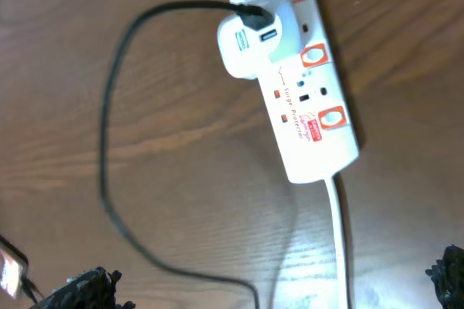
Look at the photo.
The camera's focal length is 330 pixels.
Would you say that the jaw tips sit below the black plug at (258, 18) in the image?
Yep.
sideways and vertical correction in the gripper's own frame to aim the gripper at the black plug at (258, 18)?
Shift 0.2in left and 2.8in up.
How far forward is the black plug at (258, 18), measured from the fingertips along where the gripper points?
It's 7.4in.
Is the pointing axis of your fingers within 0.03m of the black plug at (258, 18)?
Nope.
